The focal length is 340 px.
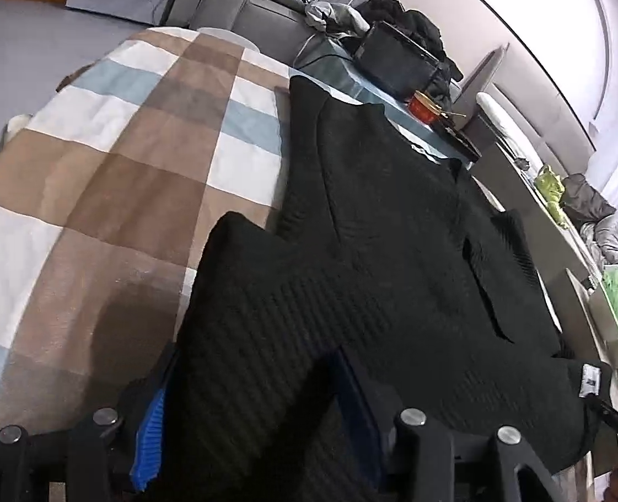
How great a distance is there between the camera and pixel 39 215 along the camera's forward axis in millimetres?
140

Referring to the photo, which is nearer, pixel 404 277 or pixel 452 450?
pixel 452 450

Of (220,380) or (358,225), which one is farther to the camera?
(358,225)

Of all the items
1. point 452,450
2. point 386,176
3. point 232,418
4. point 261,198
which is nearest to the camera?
point 452,450

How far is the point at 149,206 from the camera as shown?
18.5 centimetres

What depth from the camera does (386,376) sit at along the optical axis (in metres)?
0.128

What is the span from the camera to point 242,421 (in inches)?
3.72

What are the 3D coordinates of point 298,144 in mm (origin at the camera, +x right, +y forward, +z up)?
(-7, 290, 93)

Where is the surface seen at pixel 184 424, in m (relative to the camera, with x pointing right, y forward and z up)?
(-0.035, 0.087, -0.051)

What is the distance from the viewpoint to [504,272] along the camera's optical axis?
1.303ft

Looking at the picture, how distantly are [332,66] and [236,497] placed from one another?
1465 millimetres

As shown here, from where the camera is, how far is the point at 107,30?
1383 mm

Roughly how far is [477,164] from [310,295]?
1275 millimetres

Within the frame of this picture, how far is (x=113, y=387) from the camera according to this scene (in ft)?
0.385

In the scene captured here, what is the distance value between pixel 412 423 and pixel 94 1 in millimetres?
2424

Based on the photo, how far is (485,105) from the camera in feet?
8.743

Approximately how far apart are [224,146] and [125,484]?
249 millimetres
